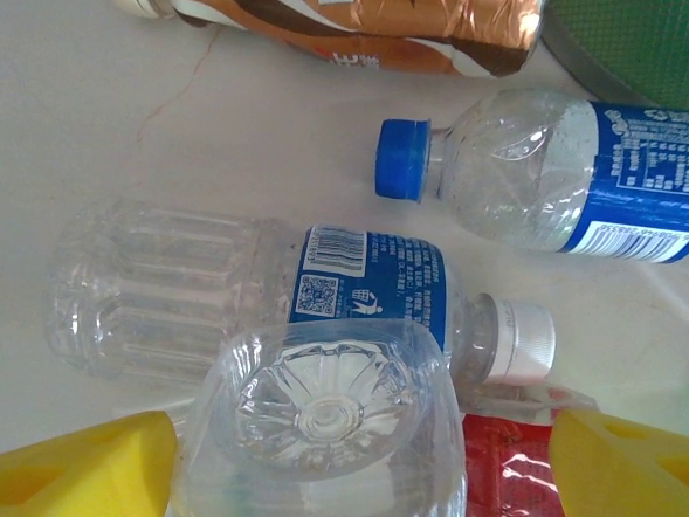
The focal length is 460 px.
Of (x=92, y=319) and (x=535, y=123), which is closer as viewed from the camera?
(x=92, y=319)

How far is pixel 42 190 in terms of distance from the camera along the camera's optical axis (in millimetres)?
194

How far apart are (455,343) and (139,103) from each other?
0.535 feet

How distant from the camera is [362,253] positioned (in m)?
0.14

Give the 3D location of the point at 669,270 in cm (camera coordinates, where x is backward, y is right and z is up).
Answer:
(-20.0, 14.5, -0.5)

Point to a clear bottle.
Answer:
(318, 411)

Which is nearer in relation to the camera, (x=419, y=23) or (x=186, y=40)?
(x=419, y=23)

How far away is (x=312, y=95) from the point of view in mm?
200

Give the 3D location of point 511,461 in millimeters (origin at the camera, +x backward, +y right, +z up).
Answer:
(-137, 51, -61)

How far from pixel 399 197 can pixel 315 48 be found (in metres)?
0.07

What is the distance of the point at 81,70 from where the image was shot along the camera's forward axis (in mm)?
198

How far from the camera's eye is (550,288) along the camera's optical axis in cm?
19.8

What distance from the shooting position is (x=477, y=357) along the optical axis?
0.15 meters

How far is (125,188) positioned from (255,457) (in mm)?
148

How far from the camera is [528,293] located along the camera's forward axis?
19.7 cm

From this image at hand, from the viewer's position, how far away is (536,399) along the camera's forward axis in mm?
147

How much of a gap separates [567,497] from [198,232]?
116 millimetres

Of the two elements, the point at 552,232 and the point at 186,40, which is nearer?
the point at 552,232
